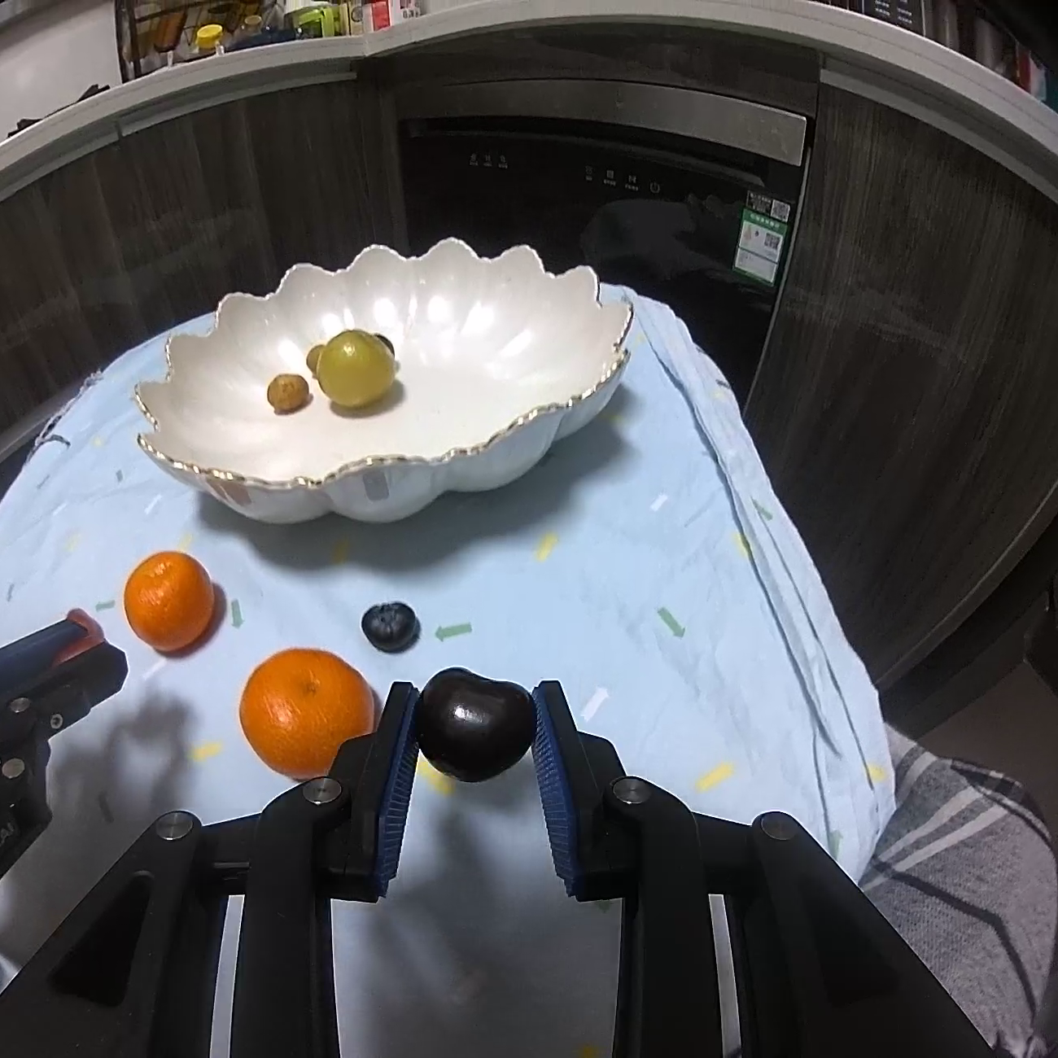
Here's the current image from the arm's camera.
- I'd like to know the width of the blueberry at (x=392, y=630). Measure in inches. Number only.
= 0.9
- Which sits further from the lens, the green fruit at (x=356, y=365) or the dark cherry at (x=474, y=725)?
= green fruit
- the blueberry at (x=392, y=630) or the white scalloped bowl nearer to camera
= blueberry
